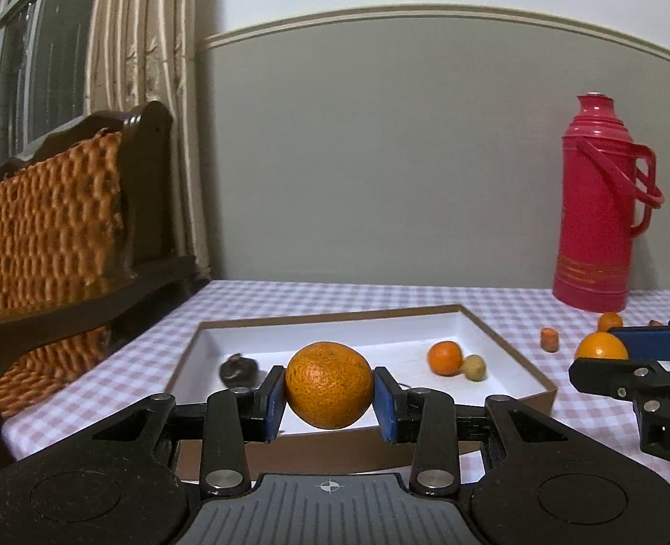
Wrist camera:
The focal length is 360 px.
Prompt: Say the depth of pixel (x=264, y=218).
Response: 30 inches

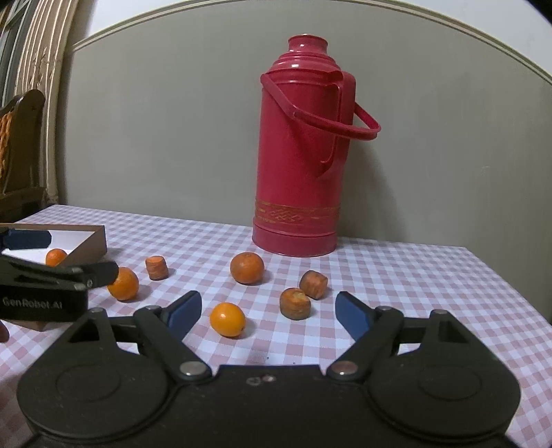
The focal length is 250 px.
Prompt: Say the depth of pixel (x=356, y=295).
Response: 12 inches

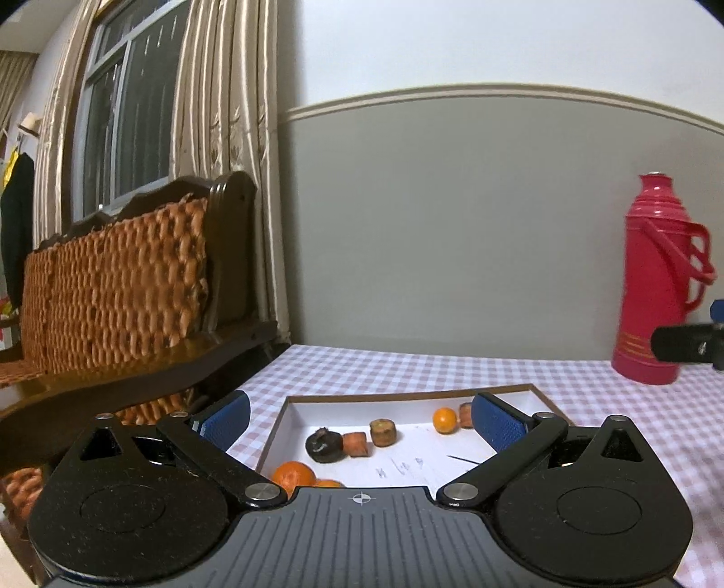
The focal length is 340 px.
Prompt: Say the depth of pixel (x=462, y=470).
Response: 13 inches

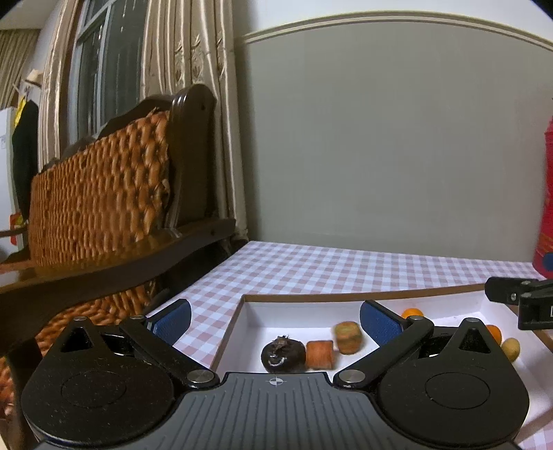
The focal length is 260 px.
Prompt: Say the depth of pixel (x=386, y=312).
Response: 4 inches

